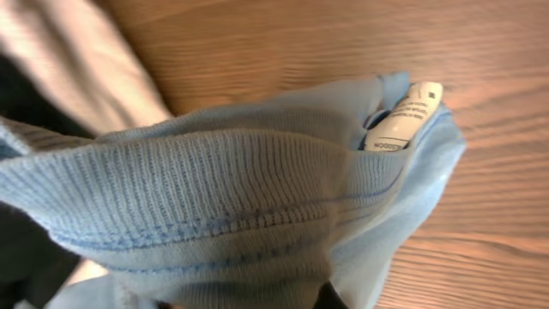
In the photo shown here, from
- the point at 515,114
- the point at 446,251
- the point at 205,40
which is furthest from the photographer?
the point at 205,40

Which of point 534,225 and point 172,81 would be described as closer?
point 534,225

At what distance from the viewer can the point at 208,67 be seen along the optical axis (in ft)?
0.885

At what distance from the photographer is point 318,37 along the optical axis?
0.783 feet

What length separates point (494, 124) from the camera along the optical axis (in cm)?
21.0

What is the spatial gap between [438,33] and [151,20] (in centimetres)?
26.5

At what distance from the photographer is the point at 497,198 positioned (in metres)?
0.215

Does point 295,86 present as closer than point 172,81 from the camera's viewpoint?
Yes

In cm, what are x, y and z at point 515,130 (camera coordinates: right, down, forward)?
(18.0, -1.9, 20.7)

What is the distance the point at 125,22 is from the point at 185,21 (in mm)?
72

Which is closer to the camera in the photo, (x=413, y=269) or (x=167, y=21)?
(x=413, y=269)

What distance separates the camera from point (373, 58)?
0.750 feet

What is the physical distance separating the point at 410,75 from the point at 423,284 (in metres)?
0.177

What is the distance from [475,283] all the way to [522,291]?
3.2 centimetres

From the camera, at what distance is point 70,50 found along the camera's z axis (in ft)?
0.771

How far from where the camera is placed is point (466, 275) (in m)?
0.227

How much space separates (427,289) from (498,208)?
8.9 centimetres

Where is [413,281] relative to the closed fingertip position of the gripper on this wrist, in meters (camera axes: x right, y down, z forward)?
(0.120, 0.076, 0.144)

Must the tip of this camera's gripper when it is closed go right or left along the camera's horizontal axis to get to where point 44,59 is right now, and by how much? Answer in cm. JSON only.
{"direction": "left", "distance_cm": 17.8}

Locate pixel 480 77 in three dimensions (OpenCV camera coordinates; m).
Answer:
(0.156, -0.059, 0.209)

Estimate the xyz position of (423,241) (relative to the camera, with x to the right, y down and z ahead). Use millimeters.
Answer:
(124, 73, 233)

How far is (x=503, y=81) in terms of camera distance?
0.206 metres

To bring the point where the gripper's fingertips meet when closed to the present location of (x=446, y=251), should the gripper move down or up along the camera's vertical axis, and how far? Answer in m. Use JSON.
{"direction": "down", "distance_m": 0.046}

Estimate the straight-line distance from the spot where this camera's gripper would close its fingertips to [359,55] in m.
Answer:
0.193

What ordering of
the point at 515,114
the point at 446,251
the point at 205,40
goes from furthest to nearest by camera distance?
the point at 205,40
the point at 446,251
the point at 515,114

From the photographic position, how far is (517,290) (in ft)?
0.716

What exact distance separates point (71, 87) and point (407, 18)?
273 millimetres
